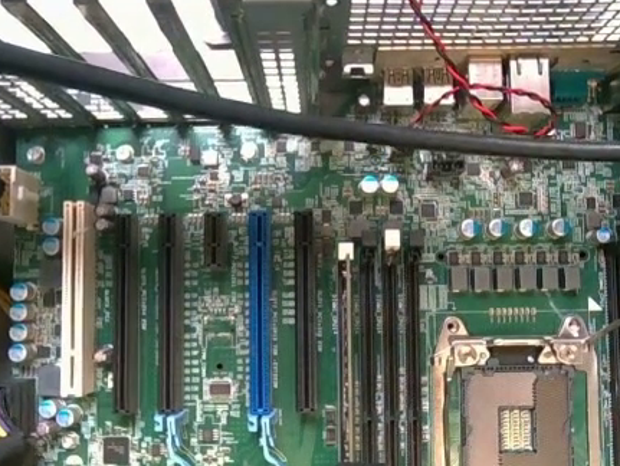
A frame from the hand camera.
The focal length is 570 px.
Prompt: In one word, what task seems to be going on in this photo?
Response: Assembly

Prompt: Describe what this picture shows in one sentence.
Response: It shows the inside of a computer case, with a green motherboard that has expansion slots, memory slots and a processor socket, and cables passing over it.

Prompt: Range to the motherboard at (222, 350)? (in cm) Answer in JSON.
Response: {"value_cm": 25.8}

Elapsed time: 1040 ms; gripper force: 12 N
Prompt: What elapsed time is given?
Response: The elapsed time is 1040 ms.

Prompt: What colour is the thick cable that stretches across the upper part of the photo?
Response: The thick cable is black.

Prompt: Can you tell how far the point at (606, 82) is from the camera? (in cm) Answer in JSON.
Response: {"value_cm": 26.3}

